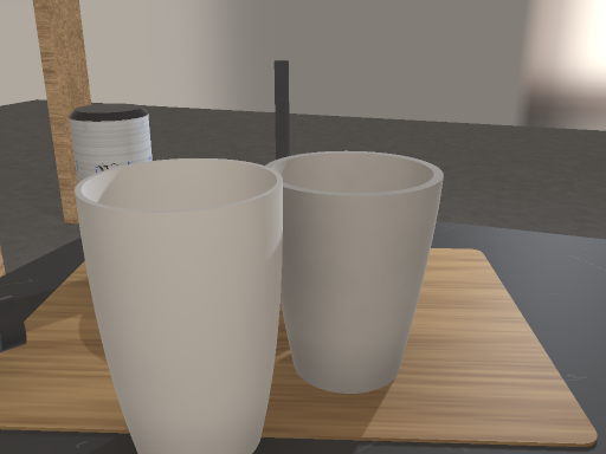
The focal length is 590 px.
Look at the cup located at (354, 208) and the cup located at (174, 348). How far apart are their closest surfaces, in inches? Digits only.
0.4

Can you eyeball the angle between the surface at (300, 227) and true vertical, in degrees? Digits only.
6

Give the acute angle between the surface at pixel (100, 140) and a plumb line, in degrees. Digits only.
0

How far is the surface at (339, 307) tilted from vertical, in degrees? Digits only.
8

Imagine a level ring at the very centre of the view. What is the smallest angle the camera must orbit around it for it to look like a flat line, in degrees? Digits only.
20

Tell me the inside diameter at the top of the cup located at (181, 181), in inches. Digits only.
3.2

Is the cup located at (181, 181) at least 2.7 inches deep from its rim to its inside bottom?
Yes.

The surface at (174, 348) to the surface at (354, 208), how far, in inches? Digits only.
4.0

